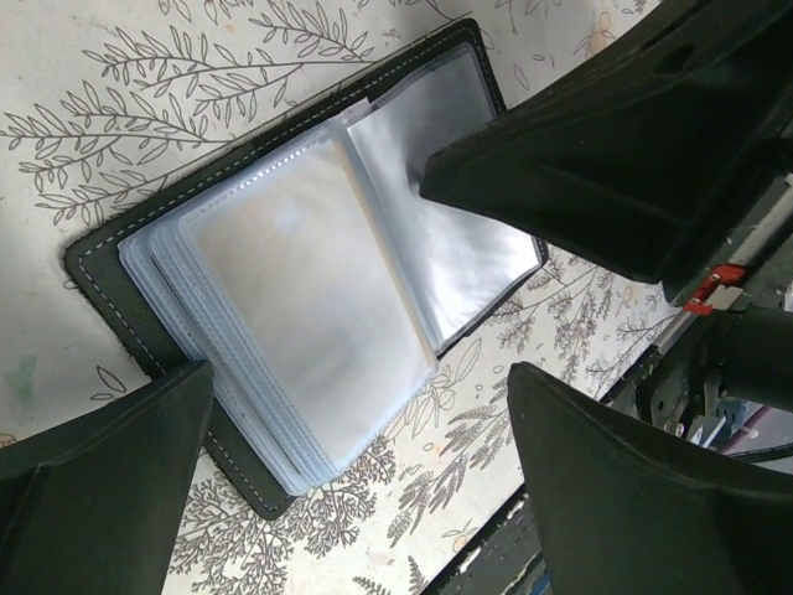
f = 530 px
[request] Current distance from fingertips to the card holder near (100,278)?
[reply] around 7.2cm
